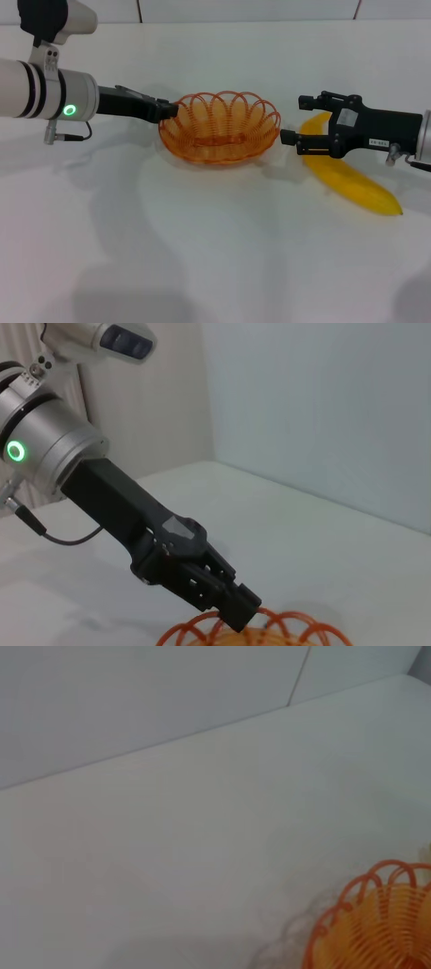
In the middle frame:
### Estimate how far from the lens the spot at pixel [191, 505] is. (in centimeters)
71.6 centimeters.

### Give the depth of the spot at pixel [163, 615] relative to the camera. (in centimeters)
It's 47.4 centimeters away.

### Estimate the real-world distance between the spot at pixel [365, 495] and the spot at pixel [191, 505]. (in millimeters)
I get 216 millimeters.

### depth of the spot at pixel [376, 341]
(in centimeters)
Roughly 54.4 centimeters from the viewpoint.

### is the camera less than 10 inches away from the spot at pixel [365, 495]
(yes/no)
no

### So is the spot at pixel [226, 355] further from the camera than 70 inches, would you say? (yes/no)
no

